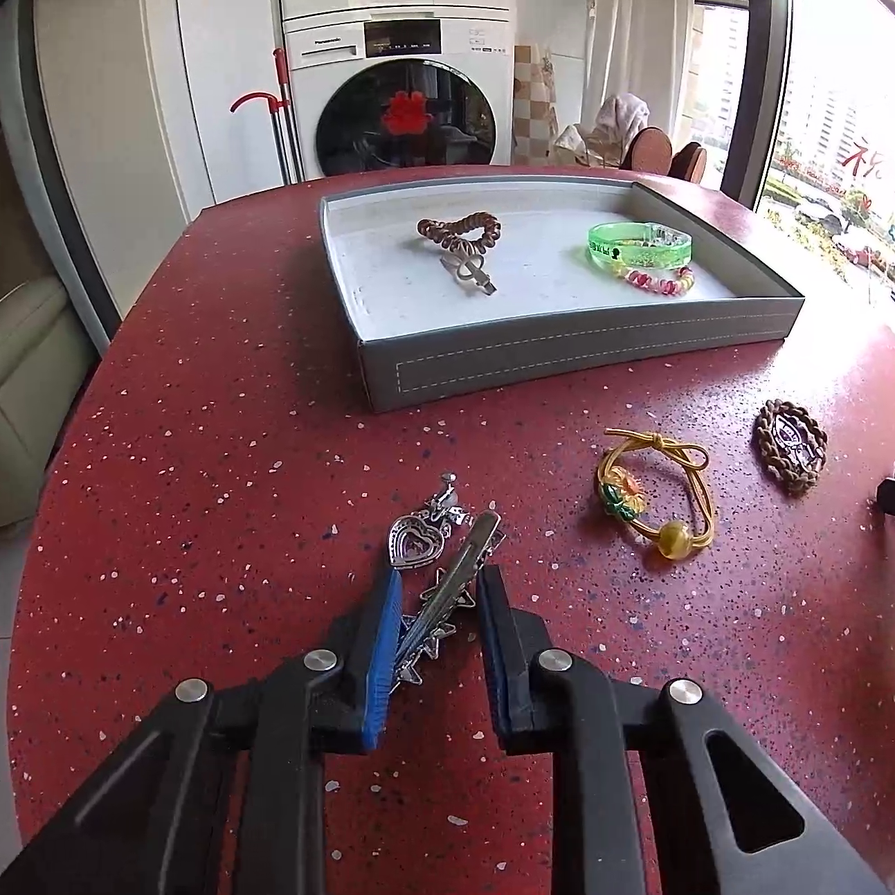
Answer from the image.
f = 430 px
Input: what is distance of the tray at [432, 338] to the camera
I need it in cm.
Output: 15.2 cm.
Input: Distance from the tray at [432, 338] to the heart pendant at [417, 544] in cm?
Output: 7.4 cm.
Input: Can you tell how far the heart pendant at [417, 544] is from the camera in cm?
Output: 13.7 cm.
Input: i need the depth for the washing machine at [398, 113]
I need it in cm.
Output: 83.4 cm.
